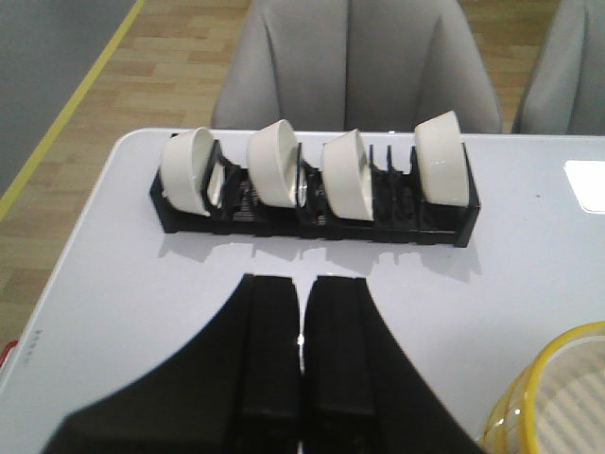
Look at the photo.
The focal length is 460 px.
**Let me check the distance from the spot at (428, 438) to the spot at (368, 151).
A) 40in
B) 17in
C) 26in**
C

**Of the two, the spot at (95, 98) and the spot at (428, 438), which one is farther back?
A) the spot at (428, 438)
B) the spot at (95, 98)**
B

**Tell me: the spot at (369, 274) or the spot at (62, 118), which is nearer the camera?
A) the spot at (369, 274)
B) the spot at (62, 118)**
A

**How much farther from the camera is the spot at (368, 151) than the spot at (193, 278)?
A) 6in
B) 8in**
A

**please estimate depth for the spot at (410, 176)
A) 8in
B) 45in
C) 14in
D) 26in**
D

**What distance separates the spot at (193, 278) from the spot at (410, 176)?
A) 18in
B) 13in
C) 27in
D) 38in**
B

